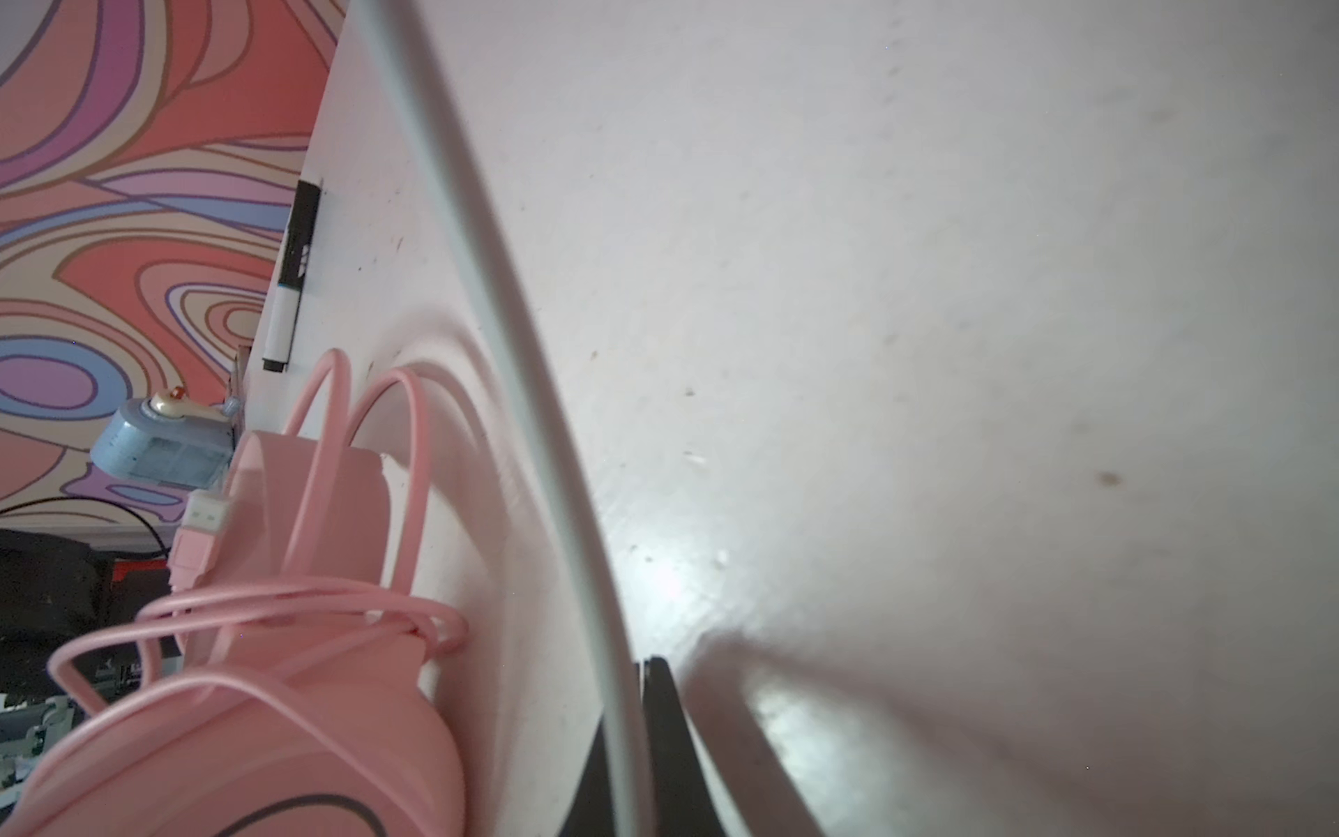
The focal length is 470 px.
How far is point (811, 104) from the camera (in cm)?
9.8
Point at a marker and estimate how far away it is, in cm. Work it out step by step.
Position in the image: (286, 298)
Edges: (271, 371), (308, 182)
Size in pixels = √((308 − 271)² + (371 − 182)²) = 193 px
True size ≈ 14.6 cm
Depth = focal length × true size ÷ size in pixels = 470 × 14.6 ÷ 193 = 35.6 cm
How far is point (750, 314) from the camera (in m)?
0.101
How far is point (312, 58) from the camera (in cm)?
46.2
